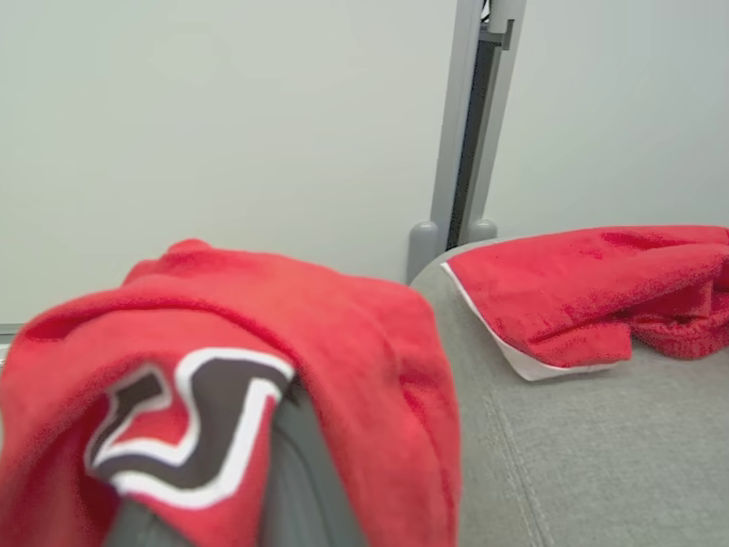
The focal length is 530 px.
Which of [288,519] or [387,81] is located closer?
[288,519]

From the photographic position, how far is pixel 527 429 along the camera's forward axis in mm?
314

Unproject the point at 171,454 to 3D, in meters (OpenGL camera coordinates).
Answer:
(-0.023, -0.022, -0.059)

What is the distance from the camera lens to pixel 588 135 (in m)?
0.746

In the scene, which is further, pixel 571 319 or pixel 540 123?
pixel 540 123

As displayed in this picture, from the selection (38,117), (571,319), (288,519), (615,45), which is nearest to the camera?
(288,519)

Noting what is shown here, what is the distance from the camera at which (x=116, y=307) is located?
7.5cm

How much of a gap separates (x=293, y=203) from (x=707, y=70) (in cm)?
52.2

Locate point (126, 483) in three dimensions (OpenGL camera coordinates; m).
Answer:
(-0.028, -0.025, -0.057)

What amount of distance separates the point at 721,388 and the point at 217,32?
0.583m

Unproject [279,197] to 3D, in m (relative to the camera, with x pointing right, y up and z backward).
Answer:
(-0.119, 0.106, -0.728)

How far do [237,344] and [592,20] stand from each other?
0.726 m

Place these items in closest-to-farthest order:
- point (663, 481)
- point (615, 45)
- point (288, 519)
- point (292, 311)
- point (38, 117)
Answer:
1. point (288, 519)
2. point (292, 311)
3. point (663, 481)
4. point (38, 117)
5. point (615, 45)

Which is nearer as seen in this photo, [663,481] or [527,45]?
[663,481]

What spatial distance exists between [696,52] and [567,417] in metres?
0.587

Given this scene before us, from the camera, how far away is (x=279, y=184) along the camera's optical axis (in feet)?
2.356

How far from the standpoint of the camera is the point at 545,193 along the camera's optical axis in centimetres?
78.3

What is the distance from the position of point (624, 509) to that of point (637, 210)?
2.093ft

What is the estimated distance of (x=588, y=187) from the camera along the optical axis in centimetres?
78.6

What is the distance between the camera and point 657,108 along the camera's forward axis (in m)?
0.737

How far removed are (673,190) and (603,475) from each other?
0.635 meters

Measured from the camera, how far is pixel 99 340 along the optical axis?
69mm

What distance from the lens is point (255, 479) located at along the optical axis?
6.1 centimetres
